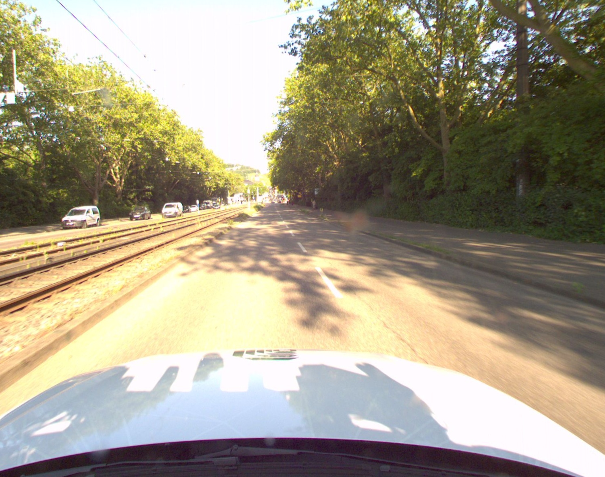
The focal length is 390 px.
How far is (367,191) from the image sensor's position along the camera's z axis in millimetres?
39241

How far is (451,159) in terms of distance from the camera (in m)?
18.5

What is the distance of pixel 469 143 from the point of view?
18156mm

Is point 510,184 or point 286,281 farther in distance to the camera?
point 510,184

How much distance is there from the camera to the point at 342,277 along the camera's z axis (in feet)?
26.8

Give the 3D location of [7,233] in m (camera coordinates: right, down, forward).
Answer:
(-20.49, -0.29, 25.04)

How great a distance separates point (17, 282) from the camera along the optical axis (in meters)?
7.36

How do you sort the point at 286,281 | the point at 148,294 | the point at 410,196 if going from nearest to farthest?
the point at 148,294 → the point at 286,281 → the point at 410,196

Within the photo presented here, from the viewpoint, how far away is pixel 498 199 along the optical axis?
1630 cm

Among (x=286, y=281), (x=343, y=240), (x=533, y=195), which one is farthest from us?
(x=343, y=240)

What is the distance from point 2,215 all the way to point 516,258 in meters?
33.0

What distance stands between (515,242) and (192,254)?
974 centimetres

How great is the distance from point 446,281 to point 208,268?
5.15 m

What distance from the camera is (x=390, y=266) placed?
9838 mm

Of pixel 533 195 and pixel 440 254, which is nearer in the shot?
pixel 440 254

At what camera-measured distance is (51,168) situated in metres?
42.8

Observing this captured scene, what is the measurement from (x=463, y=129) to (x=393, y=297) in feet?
56.6

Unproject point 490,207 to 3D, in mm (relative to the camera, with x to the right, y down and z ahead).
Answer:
(7563, -1338, 16932)

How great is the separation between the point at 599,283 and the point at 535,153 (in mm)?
9209

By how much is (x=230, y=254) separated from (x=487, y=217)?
11.1 meters

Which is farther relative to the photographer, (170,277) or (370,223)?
(370,223)

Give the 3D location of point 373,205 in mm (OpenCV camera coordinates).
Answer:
(6091, -3000, 35731)

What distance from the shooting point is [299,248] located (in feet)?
44.6
